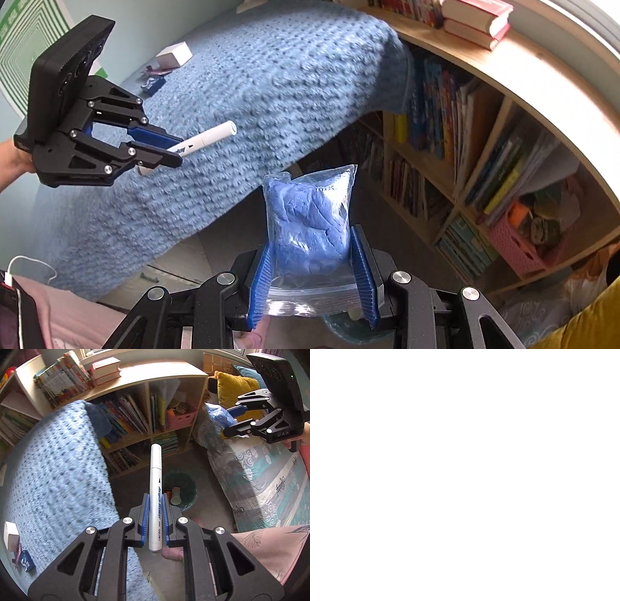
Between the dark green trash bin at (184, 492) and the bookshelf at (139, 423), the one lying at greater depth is the dark green trash bin.
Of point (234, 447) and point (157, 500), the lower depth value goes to point (157, 500).
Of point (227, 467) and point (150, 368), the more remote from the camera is point (227, 467).
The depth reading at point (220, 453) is 0.700m.
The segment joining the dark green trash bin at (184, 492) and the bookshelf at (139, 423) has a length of 0.548m.
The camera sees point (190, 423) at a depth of 0.703m.
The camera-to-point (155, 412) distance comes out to 0.552m.
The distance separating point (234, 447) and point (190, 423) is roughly 0.311m.
